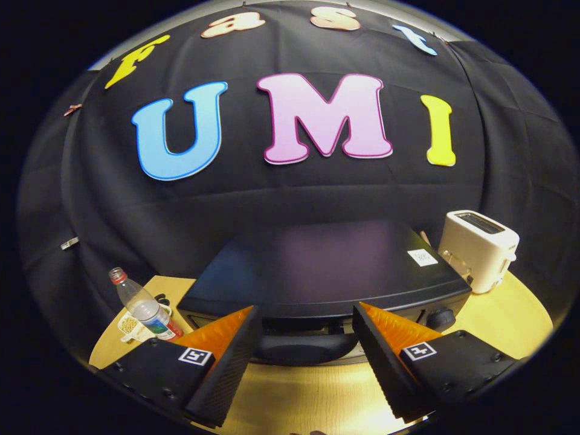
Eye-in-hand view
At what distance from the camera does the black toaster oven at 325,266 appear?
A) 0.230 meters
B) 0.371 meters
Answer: A
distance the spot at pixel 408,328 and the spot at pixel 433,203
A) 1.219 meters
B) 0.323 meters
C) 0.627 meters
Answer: C
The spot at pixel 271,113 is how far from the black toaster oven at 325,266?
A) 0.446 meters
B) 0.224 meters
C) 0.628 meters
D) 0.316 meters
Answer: A
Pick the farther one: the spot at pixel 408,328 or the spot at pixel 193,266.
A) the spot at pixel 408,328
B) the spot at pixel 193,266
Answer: B
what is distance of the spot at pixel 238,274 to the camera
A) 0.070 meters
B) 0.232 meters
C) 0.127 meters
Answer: B
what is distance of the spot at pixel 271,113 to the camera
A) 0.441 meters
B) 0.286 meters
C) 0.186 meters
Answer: A
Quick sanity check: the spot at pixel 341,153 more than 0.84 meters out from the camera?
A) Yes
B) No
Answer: B
